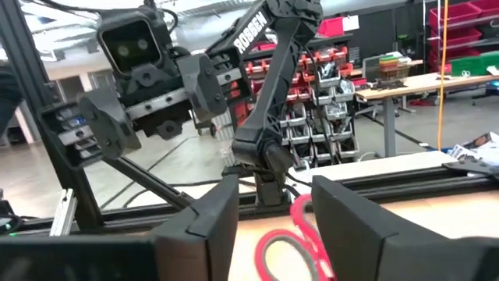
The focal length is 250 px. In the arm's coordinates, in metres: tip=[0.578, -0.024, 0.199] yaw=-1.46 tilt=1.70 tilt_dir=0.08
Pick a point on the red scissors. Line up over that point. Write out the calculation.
Red scissors: pixel (307, 244)
Spot straight below the gripper: below the image
Error right in the image ≈ 0.017 m
Error up in the image ≈ 0.050 m
Image right, in the arm's axes = (cos(yaw), sin(yaw)) = (cos(-1.46), sin(-1.46)) = (0.111, -0.994)
Image up, in the arm's axes = (-sin(yaw), cos(yaw)) = (0.994, 0.111)
Move = error right · image right + error up · image up = 0.017 · (0.111, -0.994) + 0.050 · (0.994, 0.111) = (0.052, -0.011) m
Target = tip + move = (0.578, -0.024) + (0.052, -0.011) = (0.630, -0.035) m
Length of the move = √(0.052² + (-0.011)²) = 0.053 m
Lined up before moving (within 0.02 m)? 0.053 ≥ 0.02, so no
